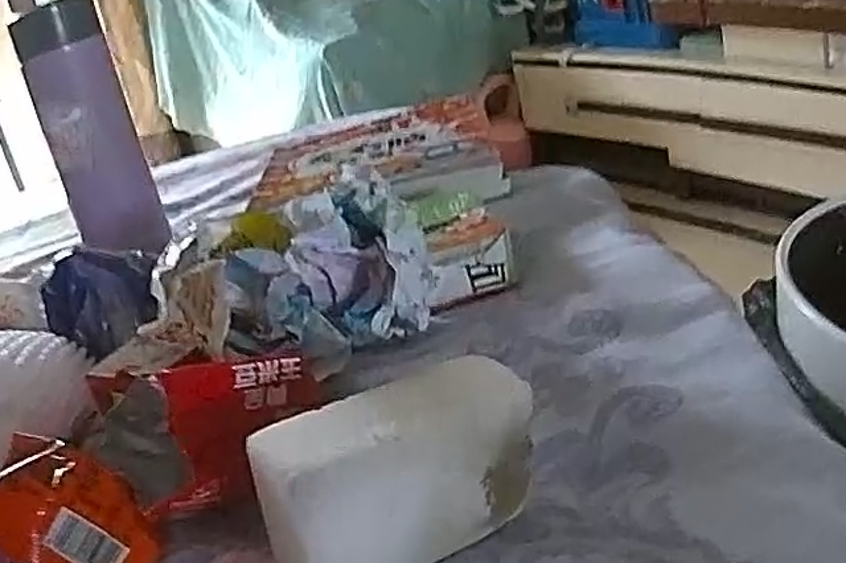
The white foam block located at column 373, row 485 is approximately 5.1 centimetres in width.
The estimate for the length of the white foam block located at column 373, row 485 is 7.5 centimetres.
From the lens, the white foam block located at column 373, row 485 is about 20.9 centimetres away.
